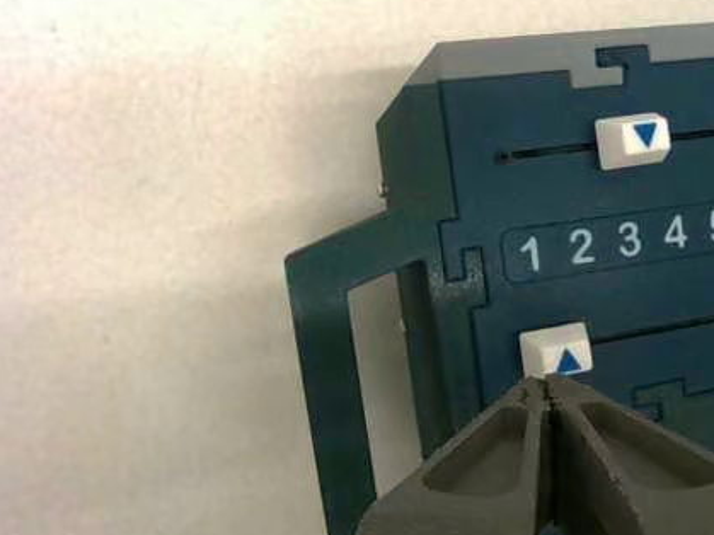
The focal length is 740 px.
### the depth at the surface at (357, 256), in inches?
8.4 inches.

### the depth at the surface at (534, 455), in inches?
3.8 inches.

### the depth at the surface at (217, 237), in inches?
11.4 inches.

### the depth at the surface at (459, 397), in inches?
8.0 inches.

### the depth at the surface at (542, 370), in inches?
7.6 inches.

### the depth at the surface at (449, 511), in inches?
3.2 inches.

